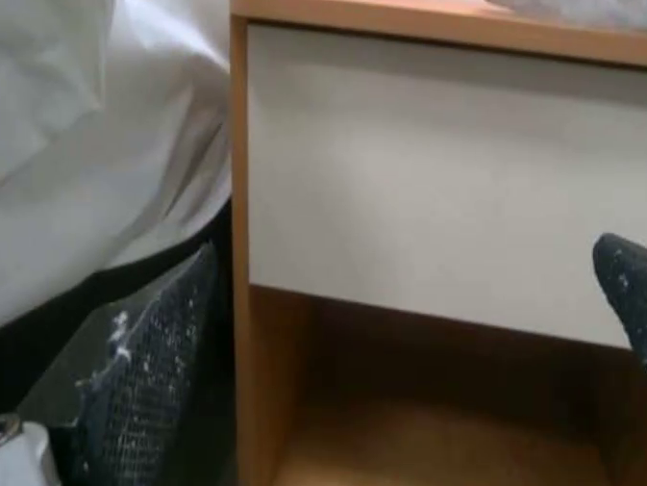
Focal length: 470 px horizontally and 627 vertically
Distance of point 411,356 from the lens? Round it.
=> 0.68 meters
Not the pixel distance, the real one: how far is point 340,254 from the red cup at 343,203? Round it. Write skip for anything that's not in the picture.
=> skip
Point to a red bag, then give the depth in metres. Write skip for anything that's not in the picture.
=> skip
